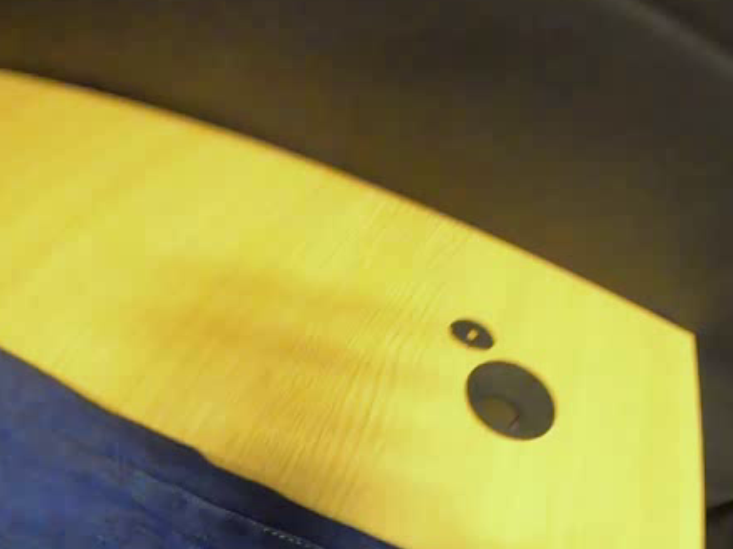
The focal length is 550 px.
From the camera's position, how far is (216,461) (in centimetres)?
21.0

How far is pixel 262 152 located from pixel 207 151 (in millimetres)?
42

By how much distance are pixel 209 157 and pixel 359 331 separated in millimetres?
195

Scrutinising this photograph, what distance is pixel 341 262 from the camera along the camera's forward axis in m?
0.322

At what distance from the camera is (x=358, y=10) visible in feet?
0.912

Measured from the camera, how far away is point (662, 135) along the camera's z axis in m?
0.255

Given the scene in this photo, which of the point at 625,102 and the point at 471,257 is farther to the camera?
the point at 471,257

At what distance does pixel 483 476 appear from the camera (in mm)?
232

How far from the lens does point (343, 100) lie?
335 millimetres

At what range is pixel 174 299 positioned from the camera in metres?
0.273

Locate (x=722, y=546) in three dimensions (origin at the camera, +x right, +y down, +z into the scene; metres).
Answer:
(0.368, 0.325, 0.403)

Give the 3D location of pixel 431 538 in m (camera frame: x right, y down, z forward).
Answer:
(0.023, 0.127, 0.202)

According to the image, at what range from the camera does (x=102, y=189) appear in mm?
324

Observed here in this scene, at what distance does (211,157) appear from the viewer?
373 millimetres

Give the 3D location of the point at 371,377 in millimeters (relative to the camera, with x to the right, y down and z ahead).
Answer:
(2, 58, 264)

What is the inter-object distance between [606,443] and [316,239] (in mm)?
222

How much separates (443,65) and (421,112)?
0.040 m

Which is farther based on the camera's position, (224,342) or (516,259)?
(516,259)

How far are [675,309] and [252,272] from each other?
0.955 ft

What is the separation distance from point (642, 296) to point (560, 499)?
19.6 cm

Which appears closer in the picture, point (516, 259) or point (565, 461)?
point (565, 461)
